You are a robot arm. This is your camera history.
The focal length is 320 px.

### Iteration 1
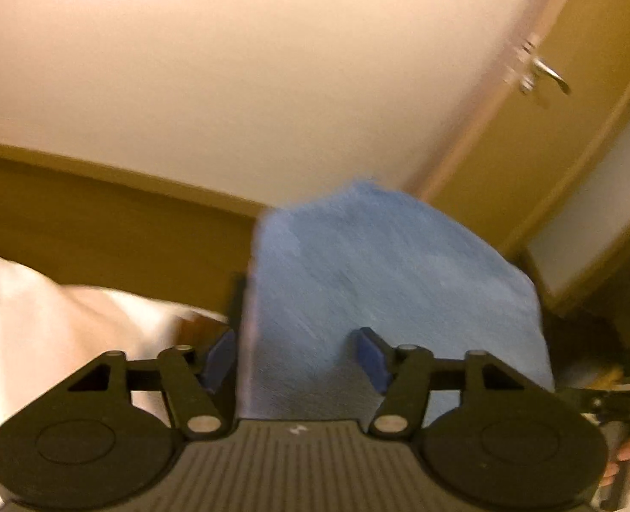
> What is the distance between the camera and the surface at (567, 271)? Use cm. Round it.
approximately 134 cm
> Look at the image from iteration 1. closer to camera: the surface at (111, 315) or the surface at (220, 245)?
the surface at (111, 315)

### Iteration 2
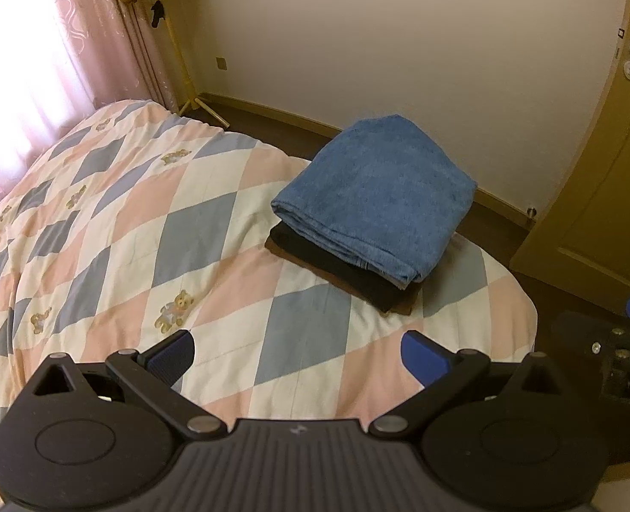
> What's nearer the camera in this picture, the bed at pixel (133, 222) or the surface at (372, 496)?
the surface at (372, 496)
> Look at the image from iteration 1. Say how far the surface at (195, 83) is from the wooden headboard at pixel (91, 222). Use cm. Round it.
approximately 61 cm
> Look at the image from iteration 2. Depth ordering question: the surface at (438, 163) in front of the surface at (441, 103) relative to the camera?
yes
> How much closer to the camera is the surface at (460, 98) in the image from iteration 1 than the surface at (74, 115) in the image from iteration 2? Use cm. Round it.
25 cm
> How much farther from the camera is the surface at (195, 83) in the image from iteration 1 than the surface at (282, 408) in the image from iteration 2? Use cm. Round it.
44 cm
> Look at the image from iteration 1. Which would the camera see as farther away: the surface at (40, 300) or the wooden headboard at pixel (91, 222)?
the wooden headboard at pixel (91, 222)
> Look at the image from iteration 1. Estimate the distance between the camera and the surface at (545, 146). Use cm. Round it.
approximately 78 cm
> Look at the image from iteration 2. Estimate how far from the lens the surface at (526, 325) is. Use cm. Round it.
approximately 43 cm
